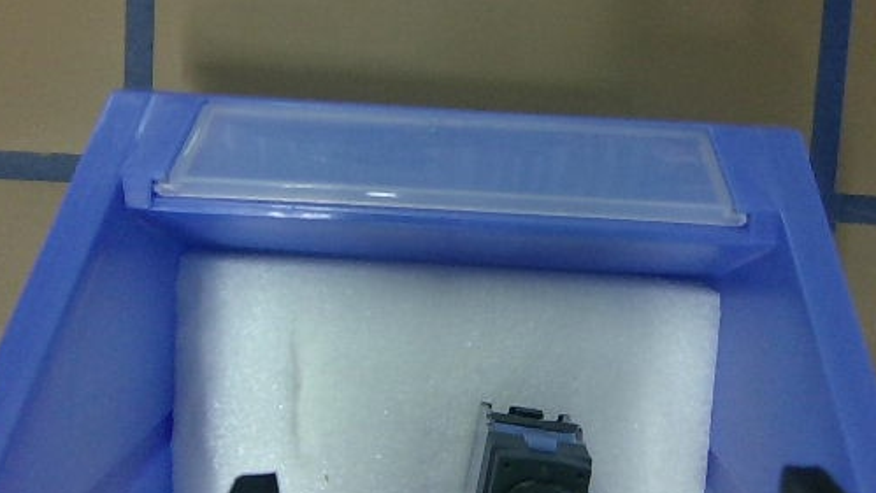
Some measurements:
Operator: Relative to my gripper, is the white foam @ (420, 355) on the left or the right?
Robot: Left
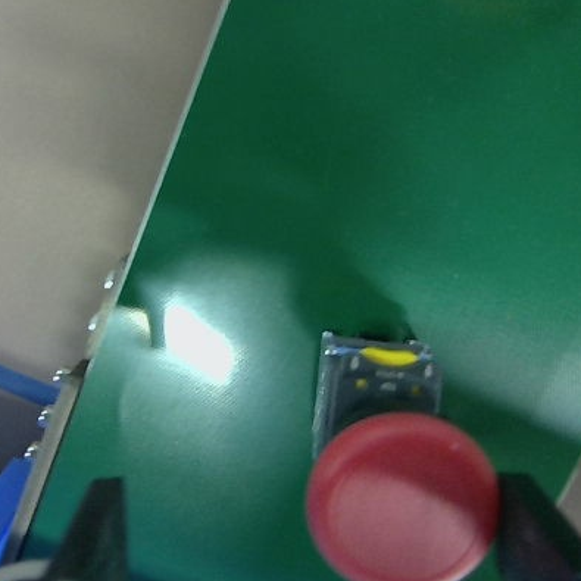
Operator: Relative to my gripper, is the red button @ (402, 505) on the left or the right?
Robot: Right
